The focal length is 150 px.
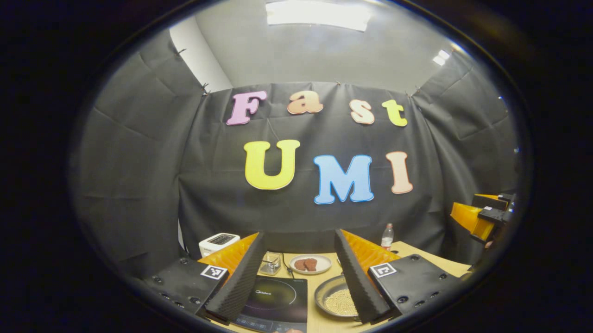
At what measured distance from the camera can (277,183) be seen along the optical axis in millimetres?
876

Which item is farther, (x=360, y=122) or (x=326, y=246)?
(x=360, y=122)

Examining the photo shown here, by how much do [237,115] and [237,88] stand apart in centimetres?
41.6

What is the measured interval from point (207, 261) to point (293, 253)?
0.880 metres

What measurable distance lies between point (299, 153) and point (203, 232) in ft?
3.005

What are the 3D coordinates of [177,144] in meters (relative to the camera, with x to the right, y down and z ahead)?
(-0.878, -0.200, 0.818)

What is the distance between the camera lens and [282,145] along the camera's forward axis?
92.5cm

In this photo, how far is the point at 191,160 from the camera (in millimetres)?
888

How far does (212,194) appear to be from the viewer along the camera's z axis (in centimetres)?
84.8

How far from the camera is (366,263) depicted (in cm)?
8.1

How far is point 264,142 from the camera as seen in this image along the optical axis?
928 mm

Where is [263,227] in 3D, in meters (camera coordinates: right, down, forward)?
(-0.202, 0.410, 0.819)

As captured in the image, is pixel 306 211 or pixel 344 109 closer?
pixel 306 211

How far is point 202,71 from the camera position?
4.547ft

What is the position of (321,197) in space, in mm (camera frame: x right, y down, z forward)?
(145, 197, 852)

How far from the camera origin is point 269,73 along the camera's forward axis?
6.828ft

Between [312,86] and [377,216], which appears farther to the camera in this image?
[312,86]

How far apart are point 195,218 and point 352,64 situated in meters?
2.877

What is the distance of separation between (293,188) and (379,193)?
551 mm

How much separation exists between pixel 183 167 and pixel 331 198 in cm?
106.6

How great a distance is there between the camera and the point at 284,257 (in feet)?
2.396
